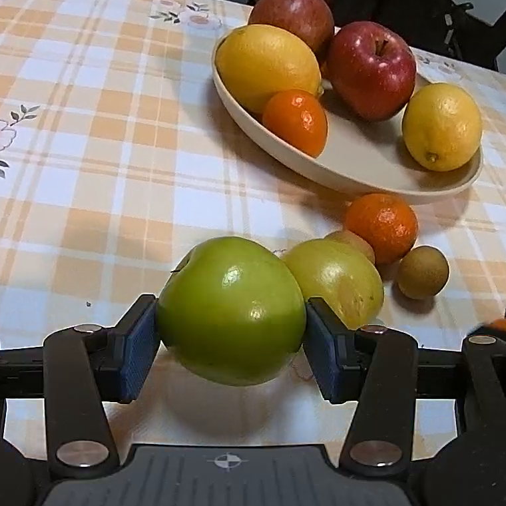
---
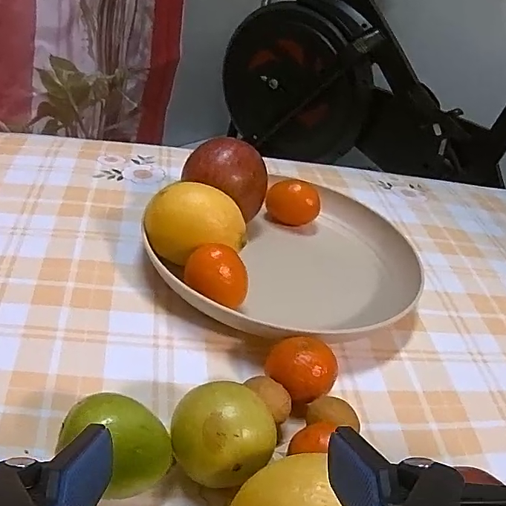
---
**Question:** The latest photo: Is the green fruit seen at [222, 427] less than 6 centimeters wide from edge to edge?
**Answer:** Yes

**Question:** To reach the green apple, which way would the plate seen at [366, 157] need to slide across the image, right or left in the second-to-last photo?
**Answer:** left

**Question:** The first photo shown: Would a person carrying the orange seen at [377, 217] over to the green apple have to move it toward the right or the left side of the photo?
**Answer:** left

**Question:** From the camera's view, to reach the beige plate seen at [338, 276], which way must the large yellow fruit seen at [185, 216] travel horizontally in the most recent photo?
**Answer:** right

